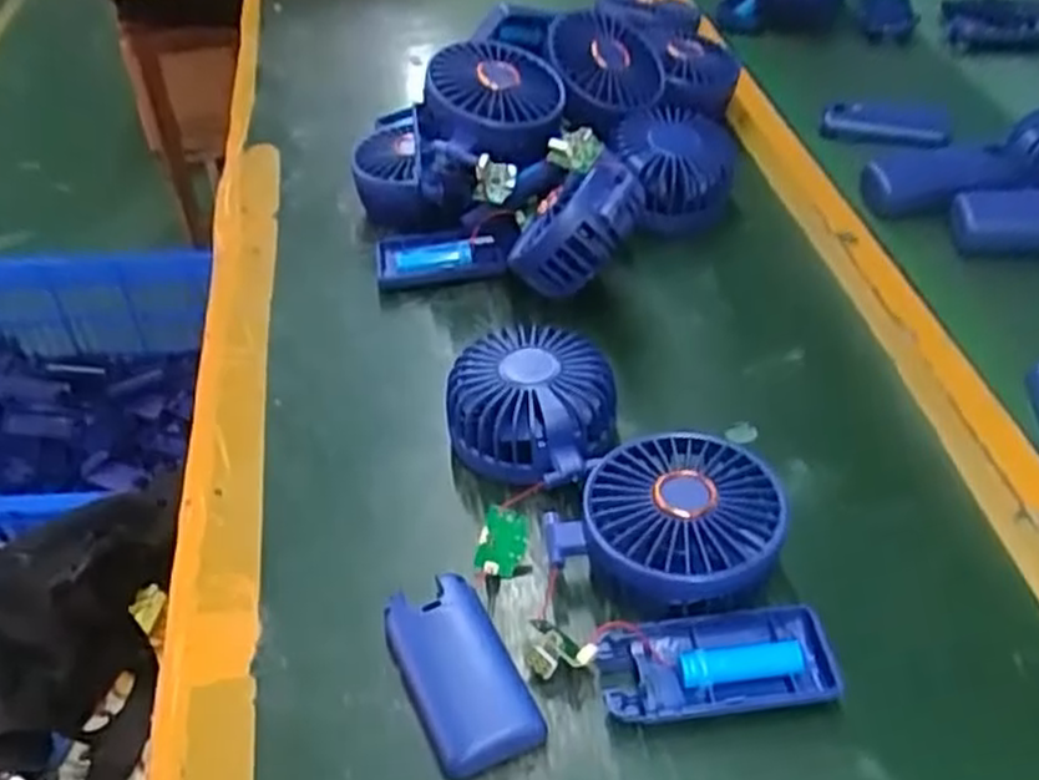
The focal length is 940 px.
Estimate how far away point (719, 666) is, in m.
0.379
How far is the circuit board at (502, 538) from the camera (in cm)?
43.8
